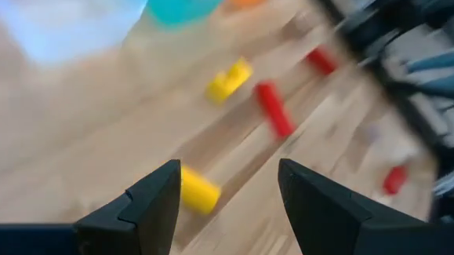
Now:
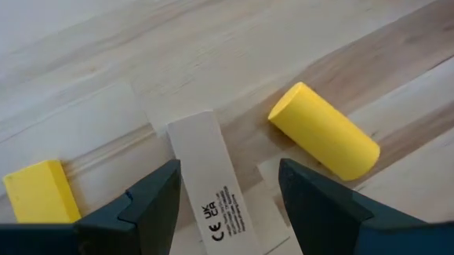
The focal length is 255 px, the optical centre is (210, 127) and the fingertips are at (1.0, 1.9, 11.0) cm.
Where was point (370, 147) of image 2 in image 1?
[213, 192]
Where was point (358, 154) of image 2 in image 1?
[207, 198]
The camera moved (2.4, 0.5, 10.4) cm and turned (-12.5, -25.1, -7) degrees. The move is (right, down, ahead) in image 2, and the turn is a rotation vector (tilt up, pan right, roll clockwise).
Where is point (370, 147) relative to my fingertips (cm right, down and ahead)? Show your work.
Same point in image 1: (213, 192)
Lens distortion: small
With the camera's turn undone = (213, 192) rotated by (12.5, 25.1, 7) degrees = (326, 145)
Shift in x = 326 - 370 = -44 px
Pixels from centre = 326 - 210 = 116 px
Depth = (focal length * move right - pixels from centre * move ahead) / shift = (255 * 2.4 - 116 * 10.4) / (-44) = (612 - 1206.4) / (-44) = -594.4 / (-44) = 13.5 cm
Right of the camera = (x - centre x) * depth / focal length = (370 - 210) * 13.5 / 255 = 8.5 cm
Down from the camera = (y - centre y) * depth / focal length = (147 - 127) * 13.5 / 255 = 1.1 cm
Offset = (right, down, depth) - fingertips = (8.5, 1.1, 13.5) - (1.0, 1.9, 11.0) = (7.5, -0.8, 2.5) cm
Would closing now pinch that exact spot? no
